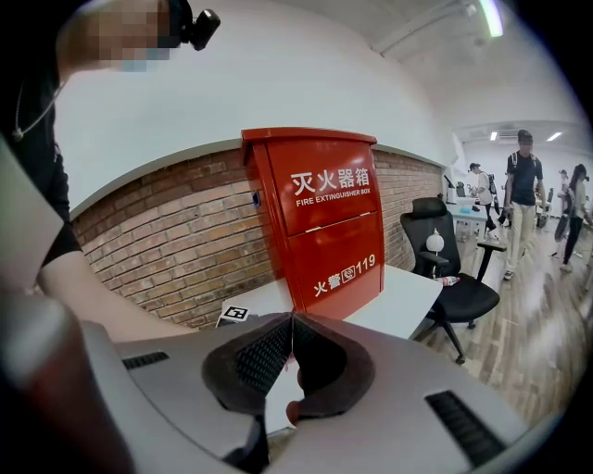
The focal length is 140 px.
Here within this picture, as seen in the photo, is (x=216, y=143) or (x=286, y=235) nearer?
(x=286, y=235)

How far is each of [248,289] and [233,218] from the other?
0.362m

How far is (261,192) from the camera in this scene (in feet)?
0.839

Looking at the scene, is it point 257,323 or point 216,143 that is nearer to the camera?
point 257,323

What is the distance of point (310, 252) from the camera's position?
297 mm

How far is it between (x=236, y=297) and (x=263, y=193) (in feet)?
1.925

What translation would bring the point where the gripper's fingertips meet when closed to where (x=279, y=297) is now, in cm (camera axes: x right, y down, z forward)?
(-6.0, 19.8, 48.9)

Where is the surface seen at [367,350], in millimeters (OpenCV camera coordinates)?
(36, 54, 55)

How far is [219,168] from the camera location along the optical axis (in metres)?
0.550

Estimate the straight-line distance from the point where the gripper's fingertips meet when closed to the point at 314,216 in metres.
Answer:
0.215

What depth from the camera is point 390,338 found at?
0.202 feet

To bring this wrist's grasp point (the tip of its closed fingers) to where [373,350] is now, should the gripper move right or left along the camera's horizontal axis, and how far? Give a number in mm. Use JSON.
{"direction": "right", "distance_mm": 47}

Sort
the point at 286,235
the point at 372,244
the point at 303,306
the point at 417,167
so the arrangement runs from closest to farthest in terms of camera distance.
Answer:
the point at 286,235 < the point at 303,306 < the point at 372,244 < the point at 417,167

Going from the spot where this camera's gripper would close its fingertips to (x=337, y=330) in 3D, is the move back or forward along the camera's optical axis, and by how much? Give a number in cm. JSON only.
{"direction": "back", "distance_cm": 2.9}

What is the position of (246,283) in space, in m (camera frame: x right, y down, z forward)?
(-0.242, 0.217, 0.677)

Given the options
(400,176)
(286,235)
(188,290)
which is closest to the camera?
(286,235)

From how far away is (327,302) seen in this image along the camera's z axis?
1.115ft

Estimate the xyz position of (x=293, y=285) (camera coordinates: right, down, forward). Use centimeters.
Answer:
(-0.3, 9.6, 29.5)

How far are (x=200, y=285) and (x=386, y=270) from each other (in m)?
0.874

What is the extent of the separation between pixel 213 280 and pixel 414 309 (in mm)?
822

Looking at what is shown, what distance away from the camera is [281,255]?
27.7cm

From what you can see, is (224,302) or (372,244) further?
(224,302)

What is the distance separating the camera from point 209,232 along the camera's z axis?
580 millimetres

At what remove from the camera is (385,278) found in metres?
0.518

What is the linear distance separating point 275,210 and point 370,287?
1.228 feet

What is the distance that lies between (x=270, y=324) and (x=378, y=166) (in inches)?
50.88

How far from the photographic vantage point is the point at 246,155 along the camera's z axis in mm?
277
